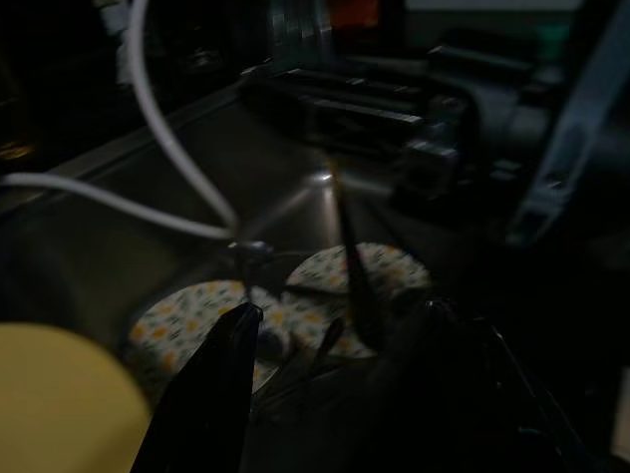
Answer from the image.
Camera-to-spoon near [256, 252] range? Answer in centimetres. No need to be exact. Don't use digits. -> Fifty-five centimetres
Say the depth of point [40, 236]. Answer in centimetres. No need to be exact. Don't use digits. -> Thirty-six centimetres
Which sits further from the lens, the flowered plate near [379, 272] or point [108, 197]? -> The flowered plate near [379, 272]
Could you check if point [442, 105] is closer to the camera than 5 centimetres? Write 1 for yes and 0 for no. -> 0
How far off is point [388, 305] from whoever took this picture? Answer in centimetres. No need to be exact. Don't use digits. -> Forty-eight centimetres
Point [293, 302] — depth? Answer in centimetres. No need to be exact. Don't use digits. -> Fifty centimetres
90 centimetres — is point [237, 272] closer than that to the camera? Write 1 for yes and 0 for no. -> 1
